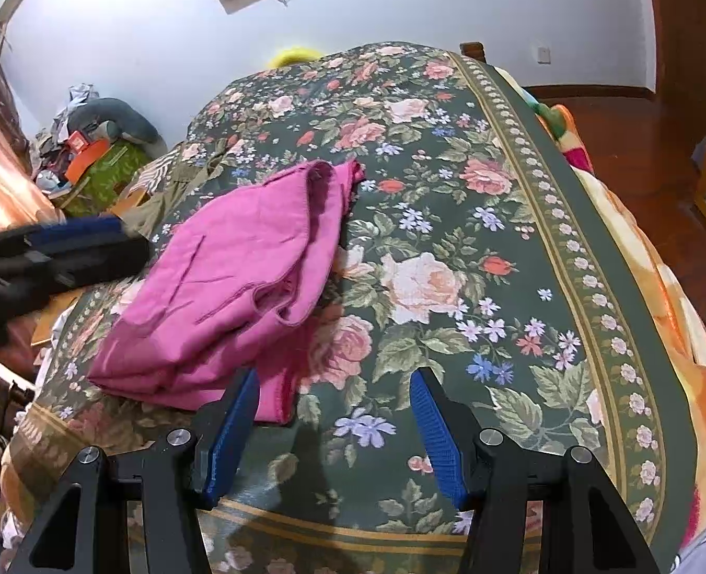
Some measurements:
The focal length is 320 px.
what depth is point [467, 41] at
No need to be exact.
115cm from the camera.
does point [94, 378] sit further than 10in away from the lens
No.
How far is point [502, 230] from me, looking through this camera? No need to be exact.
22cm.
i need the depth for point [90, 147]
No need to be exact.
111cm, roughly.
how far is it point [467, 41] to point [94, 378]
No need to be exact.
About 175cm apart.
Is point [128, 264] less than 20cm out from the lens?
Yes.
